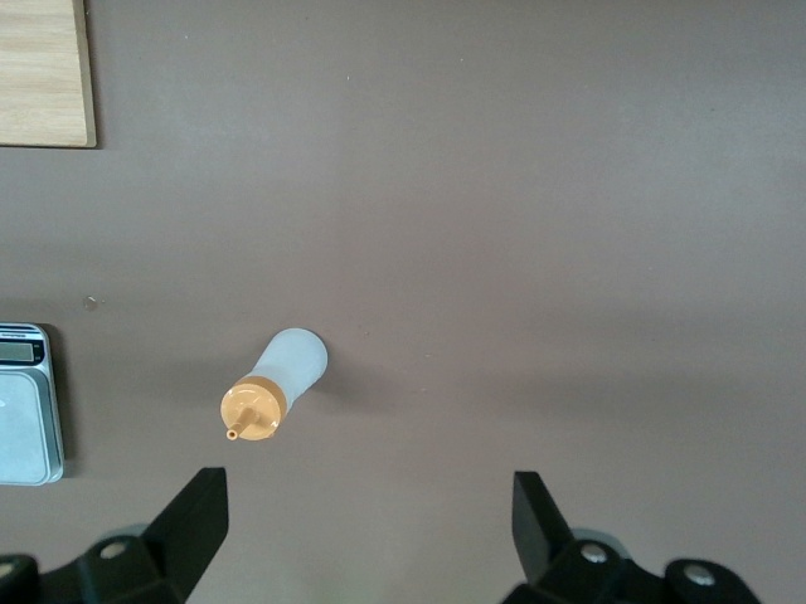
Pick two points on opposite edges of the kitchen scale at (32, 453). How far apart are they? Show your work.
True span ≈ 19.7 cm
Opposite edges: (32, 325), (32, 485)
Span in pixels = 485 - 325 = 160 px
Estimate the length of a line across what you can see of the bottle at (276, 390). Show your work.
True span ≈ 4.8 cm
Opposite edges: (251, 370), (292, 403)
Span in pixels = √((292 - 251)² + (403 - 370)²) = 53 px
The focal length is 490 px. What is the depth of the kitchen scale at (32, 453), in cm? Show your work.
Depth = focal length × true span / span in pixels = 490 × 19.7 / 160 = 60.3 cm
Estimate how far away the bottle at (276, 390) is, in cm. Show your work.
Depth = focal length × true span / span in pixels = 490 × 4.8 / 53 = 44.4 cm
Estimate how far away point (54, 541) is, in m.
0.645
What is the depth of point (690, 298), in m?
0.537
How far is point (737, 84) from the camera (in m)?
0.489
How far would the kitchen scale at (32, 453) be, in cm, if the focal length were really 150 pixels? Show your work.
Depth = focal length × true span / span in pixels = 150 × 19.7 / 160 = 18.5 cm
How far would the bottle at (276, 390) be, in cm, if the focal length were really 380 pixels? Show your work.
Depth = focal length × true span / span in pixels = 380 × 4.8 / 53 = 34.4 cm
